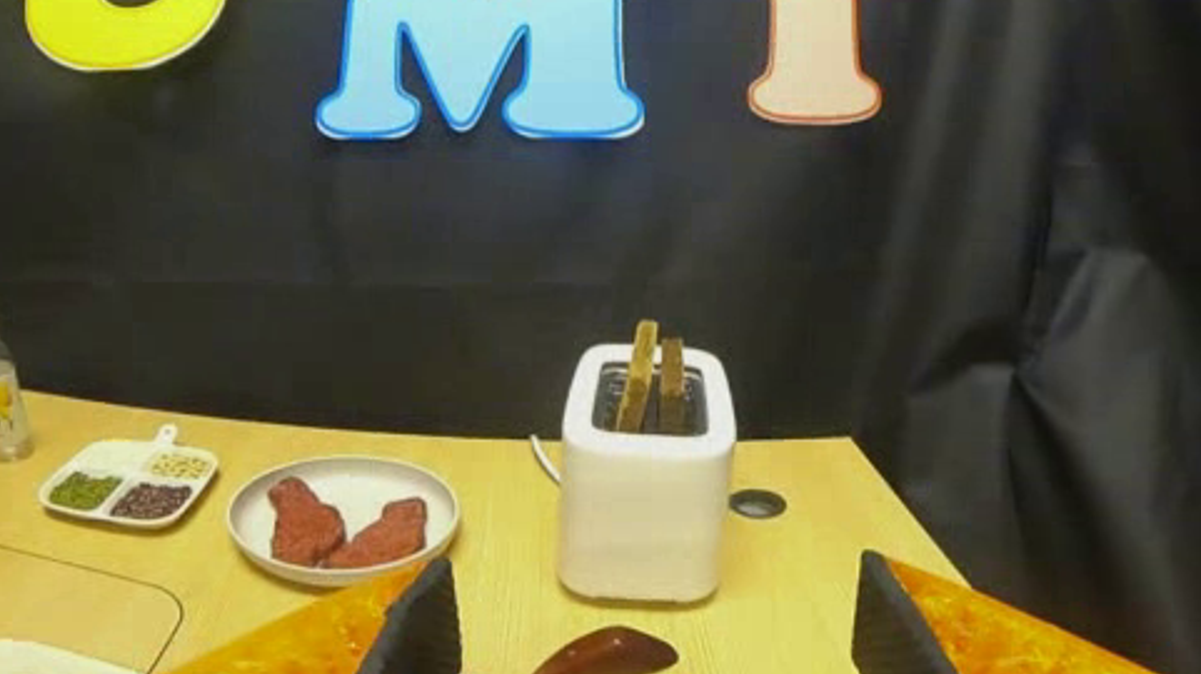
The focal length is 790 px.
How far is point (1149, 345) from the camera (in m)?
0.715
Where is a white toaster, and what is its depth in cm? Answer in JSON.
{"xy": [645, 480], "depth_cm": 49.9}
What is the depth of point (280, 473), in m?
0.651
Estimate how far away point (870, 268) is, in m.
0.942
